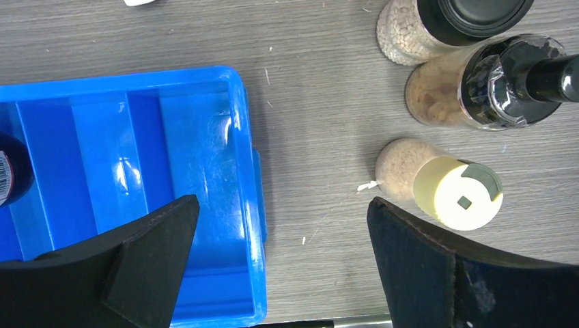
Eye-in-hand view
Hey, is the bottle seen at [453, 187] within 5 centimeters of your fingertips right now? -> Nope
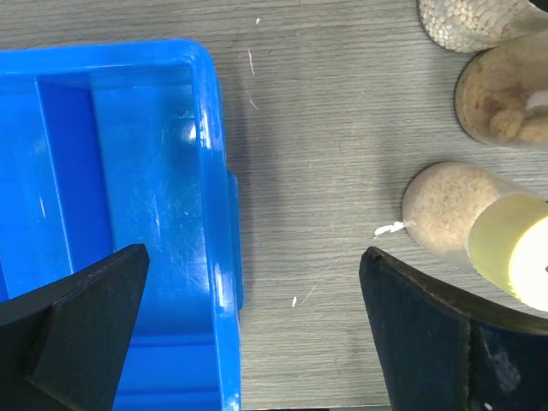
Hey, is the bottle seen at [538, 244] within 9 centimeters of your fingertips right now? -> Nope
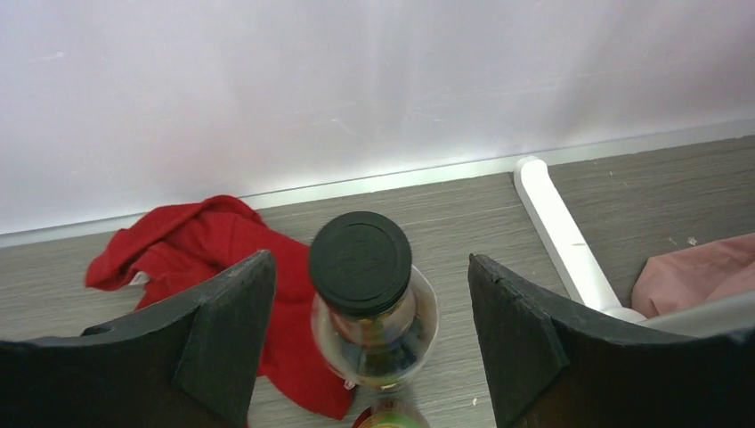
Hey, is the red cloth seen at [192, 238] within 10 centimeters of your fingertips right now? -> Nope
